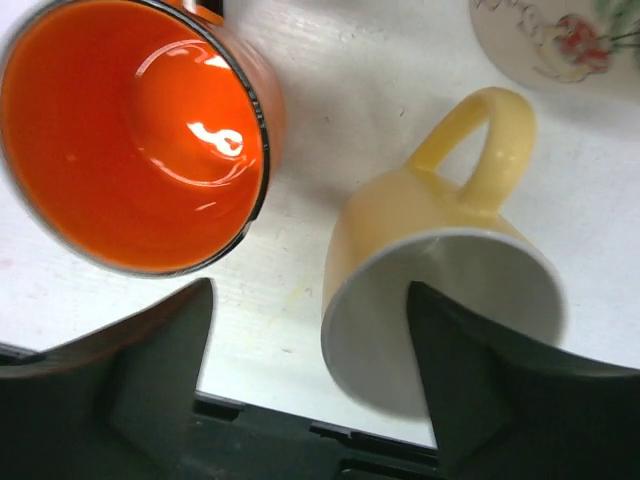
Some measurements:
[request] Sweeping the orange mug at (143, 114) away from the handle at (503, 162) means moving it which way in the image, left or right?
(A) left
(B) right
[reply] A
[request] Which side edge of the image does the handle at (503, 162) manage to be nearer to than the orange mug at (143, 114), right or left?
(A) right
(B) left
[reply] A
